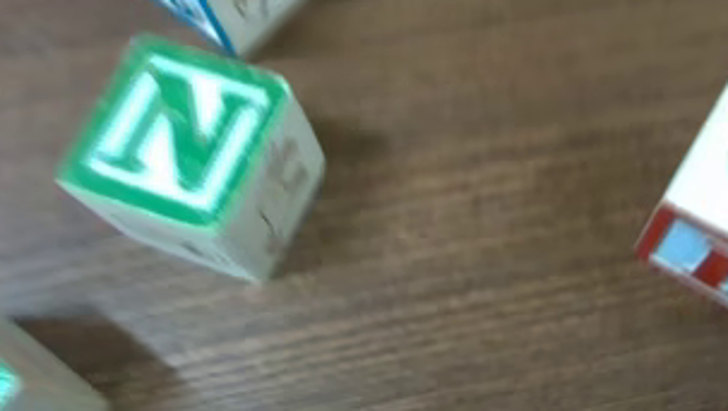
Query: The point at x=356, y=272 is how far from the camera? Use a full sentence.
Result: The depth of the point at x=356, y=272 is 155 mm.
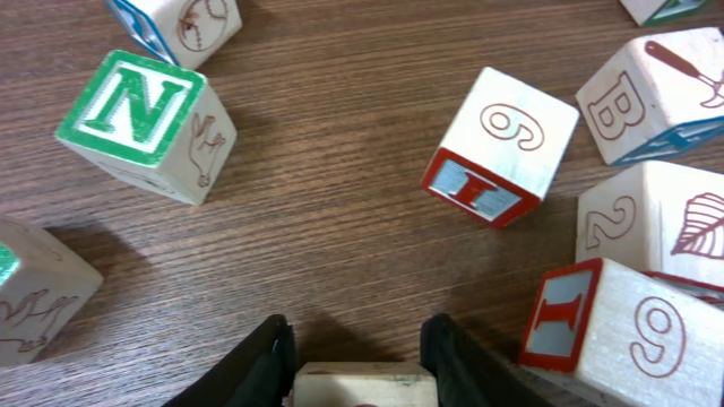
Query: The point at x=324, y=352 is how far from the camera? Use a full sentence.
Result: The depth of the point at x=324, y=352 is 106 mm.
